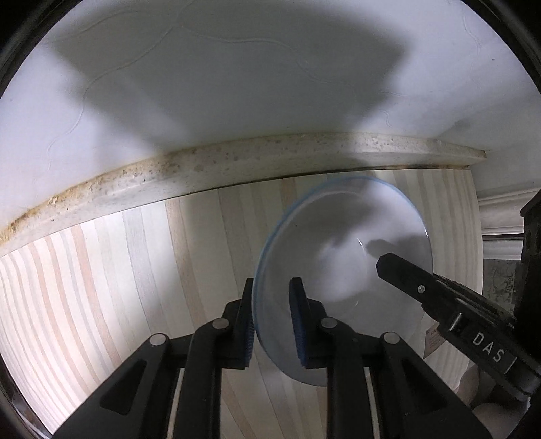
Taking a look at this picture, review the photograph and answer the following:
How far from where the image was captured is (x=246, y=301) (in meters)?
0.091

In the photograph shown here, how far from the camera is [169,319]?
0.466 feet

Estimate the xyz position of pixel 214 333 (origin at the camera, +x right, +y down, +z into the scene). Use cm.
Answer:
(-2.1, 3.9, 6.8)

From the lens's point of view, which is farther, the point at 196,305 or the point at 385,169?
the point at 385,169

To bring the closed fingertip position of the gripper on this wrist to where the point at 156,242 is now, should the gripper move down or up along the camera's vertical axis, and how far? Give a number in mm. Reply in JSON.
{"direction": "up", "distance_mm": 24}

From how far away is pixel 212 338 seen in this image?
65 mm

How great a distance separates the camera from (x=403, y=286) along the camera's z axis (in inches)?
4.42

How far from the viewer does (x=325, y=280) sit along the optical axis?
0.466ft

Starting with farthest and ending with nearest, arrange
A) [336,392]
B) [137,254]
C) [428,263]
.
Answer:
[137,254], [428,263], [336,392]

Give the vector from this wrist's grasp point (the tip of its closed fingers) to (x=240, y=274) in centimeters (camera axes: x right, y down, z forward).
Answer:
(-2.3, 0.0, 2.5)

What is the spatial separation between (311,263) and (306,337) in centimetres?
7.3

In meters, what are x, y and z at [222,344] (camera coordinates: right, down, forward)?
(-0.018, 0.043, 0.067)

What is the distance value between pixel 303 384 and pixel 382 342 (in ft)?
0.495

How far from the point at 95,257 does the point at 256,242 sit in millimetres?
144

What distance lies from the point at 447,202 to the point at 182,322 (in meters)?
0.346

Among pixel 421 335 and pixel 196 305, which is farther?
pixel 421 335

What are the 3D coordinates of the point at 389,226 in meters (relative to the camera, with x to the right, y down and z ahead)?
(0.079, -0.001, 0.124)

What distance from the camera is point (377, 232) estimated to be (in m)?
0.130

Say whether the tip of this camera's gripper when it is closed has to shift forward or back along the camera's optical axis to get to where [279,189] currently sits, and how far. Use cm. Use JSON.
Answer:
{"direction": "forward", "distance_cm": 3.3}

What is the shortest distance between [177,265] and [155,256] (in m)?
0.020

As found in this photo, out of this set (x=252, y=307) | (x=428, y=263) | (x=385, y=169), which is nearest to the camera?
(x=252, y=307)

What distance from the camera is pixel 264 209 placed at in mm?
161

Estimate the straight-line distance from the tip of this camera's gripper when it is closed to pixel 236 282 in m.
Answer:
0.037

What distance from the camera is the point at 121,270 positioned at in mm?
135

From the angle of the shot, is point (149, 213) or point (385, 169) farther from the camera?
point (385, 169)

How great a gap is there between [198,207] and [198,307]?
7.8 cm

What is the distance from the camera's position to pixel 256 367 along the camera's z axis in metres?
0.154
